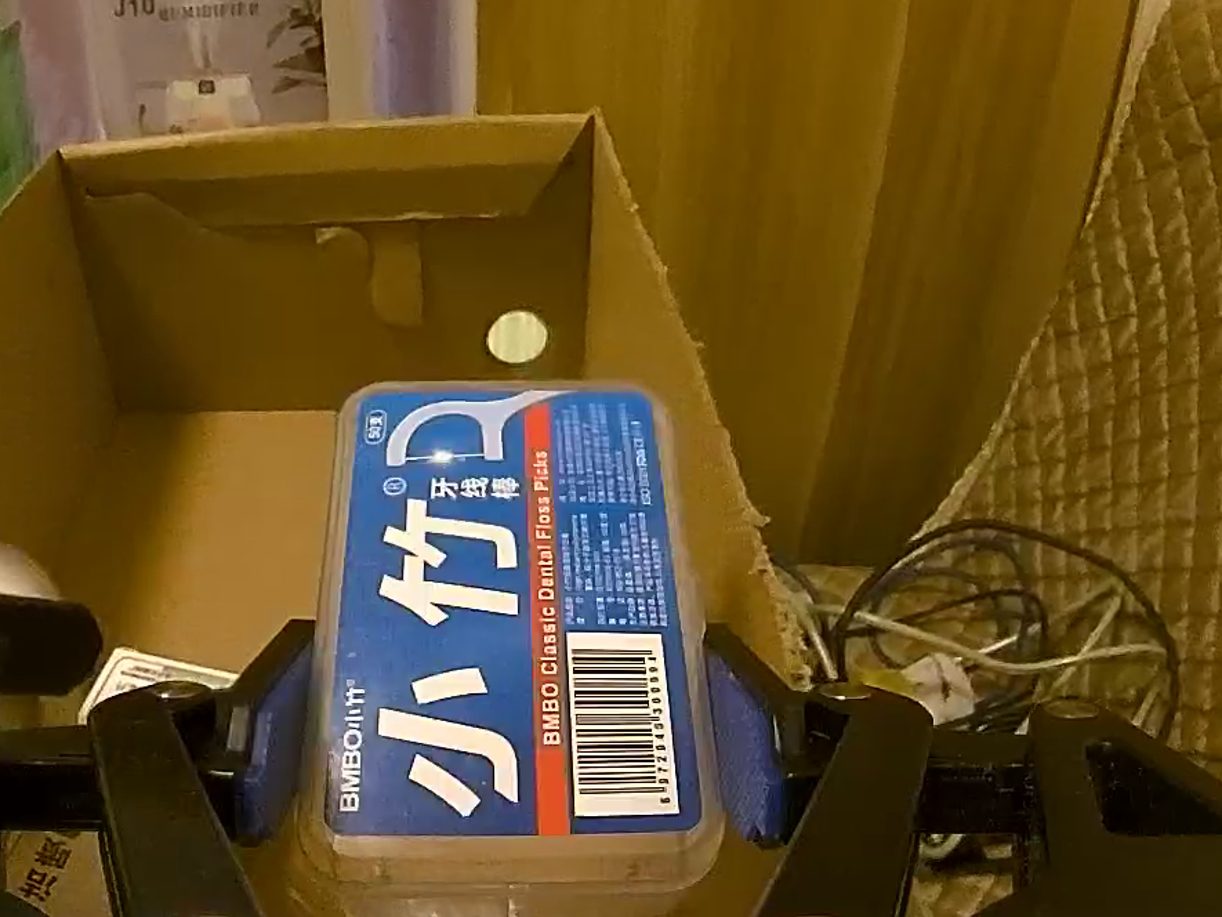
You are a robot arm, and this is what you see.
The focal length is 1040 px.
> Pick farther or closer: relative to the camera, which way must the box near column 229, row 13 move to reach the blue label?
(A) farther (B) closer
B
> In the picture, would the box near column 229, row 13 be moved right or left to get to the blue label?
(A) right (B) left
A
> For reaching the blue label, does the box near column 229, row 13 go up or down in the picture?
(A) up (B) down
B
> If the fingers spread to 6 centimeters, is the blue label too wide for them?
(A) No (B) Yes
A
